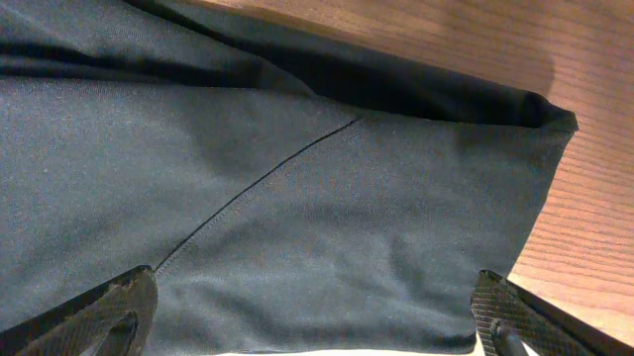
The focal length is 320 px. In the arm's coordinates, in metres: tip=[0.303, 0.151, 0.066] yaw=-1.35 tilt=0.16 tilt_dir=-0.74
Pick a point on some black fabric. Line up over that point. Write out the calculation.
Black fabric: pixel (296, 198)
Going straight down, the gripper lands at: (295, 198)
Offset right in the picture ≈ 0.001 m
Offset up in the picture ≈ 0.000 m
Picture right, in the arm's axes = (cos(yaw), sin(yaw)) = (cos(-1.35), sin(-1.35)) = (0.219, -0.976)
Picture up, in the arm's axes = (-sin(yaw), cos(yaw)) = (0.976, 0.219)
Move = offset right * picture right + offset up * picture up = 0.001 * (0.219, -0.976) + 0.000 * (0.976, 0.219) = (0.000, -0.001) m
Goal = tip + move = (0.303, 0.151) + (0.000, -0.001) = (0.303, 0.150) m
Distance to move = sqrt(0.000^2 + (-0.001)^2) = 0.001 m
Lined up before moving (within 0.02 m)? 0.001 < 0.02, so yes
